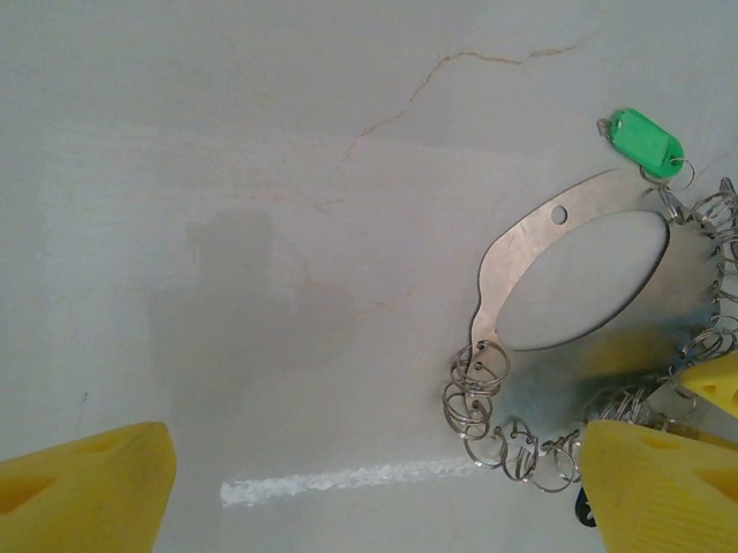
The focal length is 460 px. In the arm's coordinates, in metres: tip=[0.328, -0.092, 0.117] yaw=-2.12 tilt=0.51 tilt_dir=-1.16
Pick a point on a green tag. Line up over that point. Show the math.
Green tag: at (637, 137)
Going straight down, the gripper lands at: (303, 351)
Gap right in the image ~ 0.169 m
Gap up in the image ~ 0.097 m
Image right, in the arm's axes = (cos(yaw), sin(yaw)) = (cos(-2.12), sin(-2.12)) = (-0.522, -0.853)
Image up, in the arm's axes = (-sin(yaw), cos(yaw)) = (0.853, -0.522)
Move = gap right * image right + gap up * image up = 0.169 * (-0.522, -0.853) + 0.097 * (0.853, -0.522) = (-0.005, -0.195) m
New position = tip + move = (0.328, -0.092) + (-0.005, -0.195) = (0.323, -0.287) m
Distance to move = sqrt((-0.005)**2 + (-0.195)**2) = 0.195 m
Lined up to begin with (within 0.02 m)? 0.195 >= 0.02, so no
